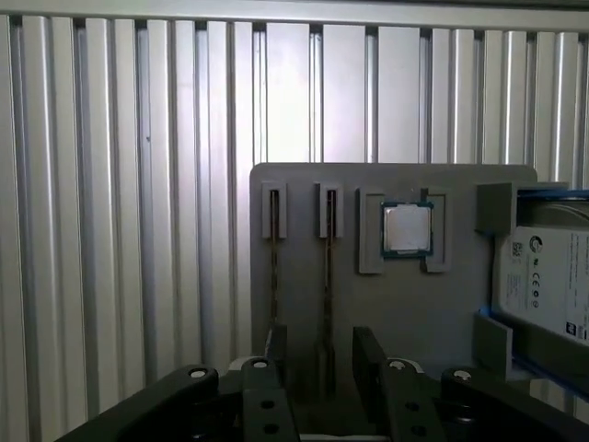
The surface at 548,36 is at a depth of 26 centimeters.
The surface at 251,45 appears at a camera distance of 25 centimeters.
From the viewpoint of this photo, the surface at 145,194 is 25 centimeters away.
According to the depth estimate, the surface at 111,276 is 25 centimeters from the camera.
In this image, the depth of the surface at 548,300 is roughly 21 centimeters.
